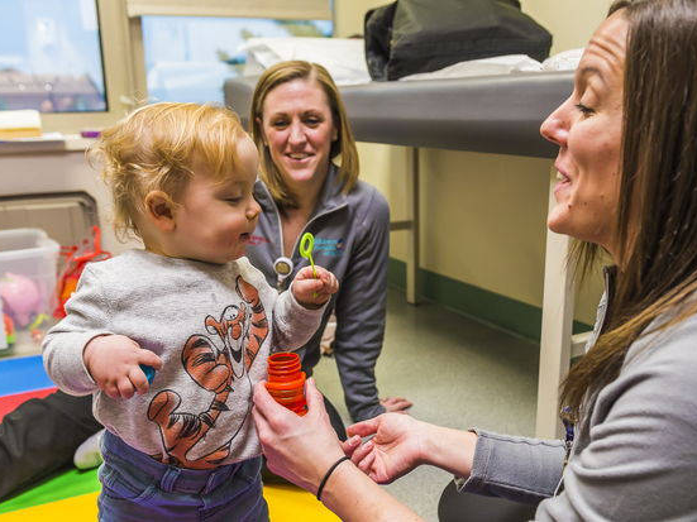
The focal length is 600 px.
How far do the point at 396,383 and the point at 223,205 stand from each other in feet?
4.06

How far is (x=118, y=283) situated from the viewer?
0.74 m

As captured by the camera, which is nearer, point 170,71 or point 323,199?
point 323,199

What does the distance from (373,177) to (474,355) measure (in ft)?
3.81

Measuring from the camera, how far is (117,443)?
0.81 metres

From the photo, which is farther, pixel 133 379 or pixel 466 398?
pixel 466 398

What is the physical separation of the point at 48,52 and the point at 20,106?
27 cm

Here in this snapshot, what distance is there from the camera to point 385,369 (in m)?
1.99

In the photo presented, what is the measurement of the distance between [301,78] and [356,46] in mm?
958

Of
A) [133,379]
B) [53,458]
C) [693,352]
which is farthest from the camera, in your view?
[53,458]

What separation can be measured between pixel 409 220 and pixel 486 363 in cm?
78

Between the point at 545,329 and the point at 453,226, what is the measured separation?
1.21 meters

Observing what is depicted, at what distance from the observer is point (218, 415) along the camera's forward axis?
76cm

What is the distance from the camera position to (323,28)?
3105mm

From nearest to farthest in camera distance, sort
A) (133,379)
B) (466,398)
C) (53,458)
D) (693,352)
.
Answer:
(693,352), (133,379), (53,458), (466,398)

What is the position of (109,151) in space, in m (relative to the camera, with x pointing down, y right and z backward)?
(-0.14, -0.31, -0.79)

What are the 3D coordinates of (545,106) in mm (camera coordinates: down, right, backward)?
(-273, 349, -1060)

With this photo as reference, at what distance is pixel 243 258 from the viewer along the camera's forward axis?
0.88m

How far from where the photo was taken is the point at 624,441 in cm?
49

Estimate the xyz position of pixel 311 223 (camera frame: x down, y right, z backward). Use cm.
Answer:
(-9, -9, -144)

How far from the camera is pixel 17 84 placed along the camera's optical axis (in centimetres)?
261

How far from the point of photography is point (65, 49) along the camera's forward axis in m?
2.66

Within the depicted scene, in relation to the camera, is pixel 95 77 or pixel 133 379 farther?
pixel 95 77
